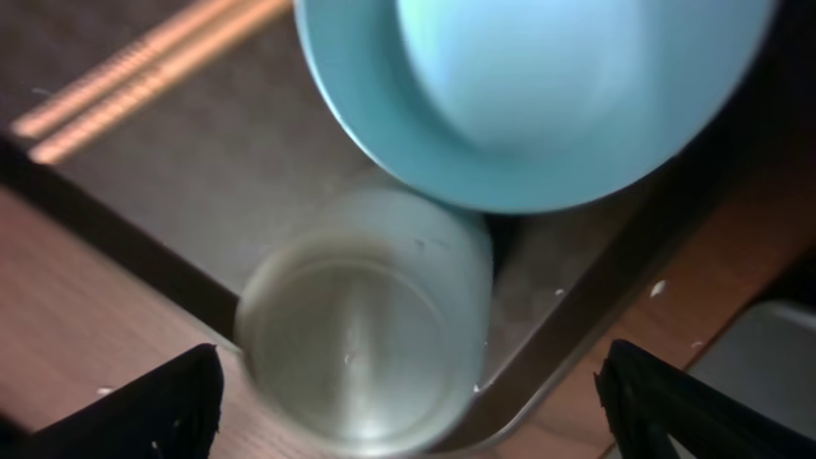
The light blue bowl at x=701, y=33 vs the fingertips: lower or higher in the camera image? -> higher
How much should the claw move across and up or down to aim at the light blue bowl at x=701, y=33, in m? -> 0.084m to the right / 0.073m up
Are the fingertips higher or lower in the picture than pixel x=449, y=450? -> higher
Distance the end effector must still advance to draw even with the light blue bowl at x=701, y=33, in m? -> 0.058m
